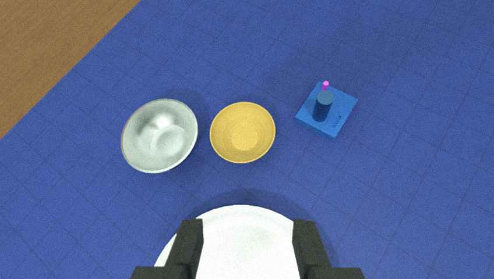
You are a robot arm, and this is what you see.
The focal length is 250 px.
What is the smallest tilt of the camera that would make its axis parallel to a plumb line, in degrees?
Approx. 22°.
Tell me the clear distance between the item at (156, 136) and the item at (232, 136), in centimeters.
Approx. 1.6 centimetres.
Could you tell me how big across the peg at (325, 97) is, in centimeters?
Approx. 2.0 centimetres.
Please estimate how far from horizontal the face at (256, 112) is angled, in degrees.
Approx. 48°.
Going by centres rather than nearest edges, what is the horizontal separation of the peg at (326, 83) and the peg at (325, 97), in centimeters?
Approx. 4.4 centimetres.
